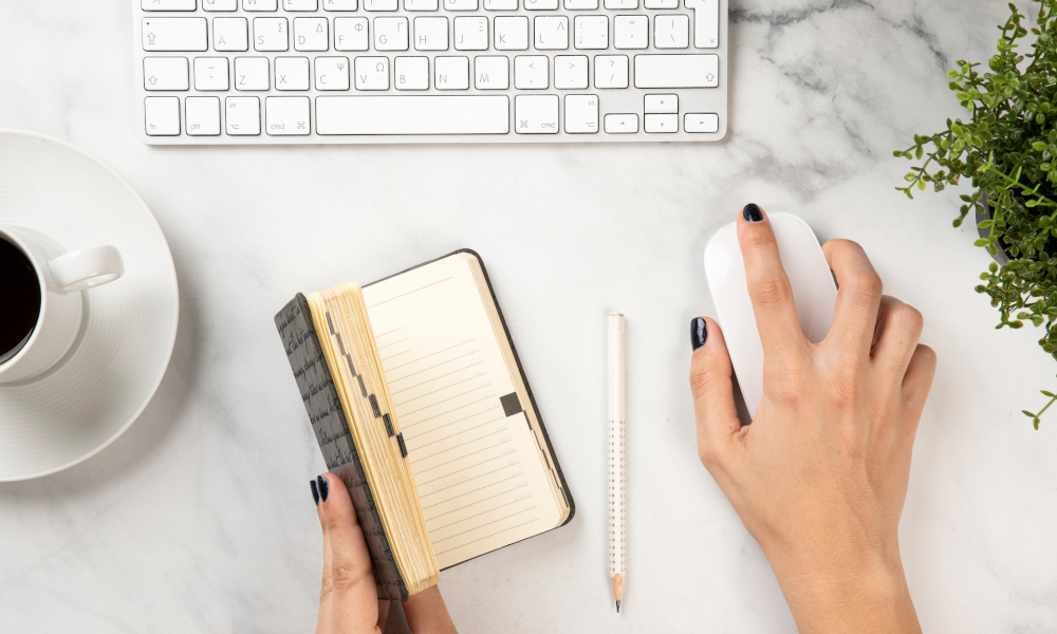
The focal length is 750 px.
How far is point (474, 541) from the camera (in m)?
0.362
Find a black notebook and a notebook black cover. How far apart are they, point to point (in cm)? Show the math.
Black notebook: at (424, 418), depth ≈ 36.5 cm
Notebook black cover: at (336, 436), depth ≈ 29.9 cm
Offset in the image plane ≈ 2.6 cm
Depth offset = 36.5 - 29.9 = 6.6 cm
Straight-line distance = sqrt(offset in the image plane^2 + depth offset^2) = sqrt(2.6^2 + 6.6^2) = 7.1 cm
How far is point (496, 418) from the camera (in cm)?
36.7
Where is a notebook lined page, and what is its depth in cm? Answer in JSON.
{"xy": [459, 412], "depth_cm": 36.5}
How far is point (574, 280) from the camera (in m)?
0.377
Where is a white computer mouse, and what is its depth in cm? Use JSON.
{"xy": [741, 306], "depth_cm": 36.1}
